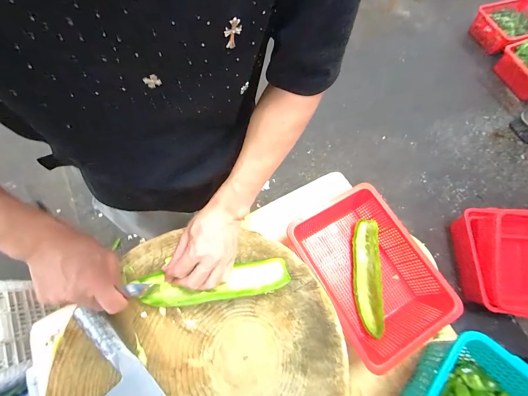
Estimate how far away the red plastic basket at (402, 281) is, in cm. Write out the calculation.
Edges: (324, 207), (422, 346)
Real size: about 36.9 cm
Size in pixels = sqrt((422 - 324)^2 + (346 - 207)^2) = 170 px
Focal length: about 230 px
Distance = focal length * real size / size in pixels = 230 * 36.9 / 170 = 49.9 cm
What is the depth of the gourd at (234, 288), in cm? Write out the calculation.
Edges: (138, 298), (290, 281)
Real size: about 23.6 cm
Size in pixels = sqrt((290 - 138)^2 + (298 - 281)^2) = 153 px
Distance = focal length * real size / size in pixels = 230 * 23.6 / 153 = 35.5 cm
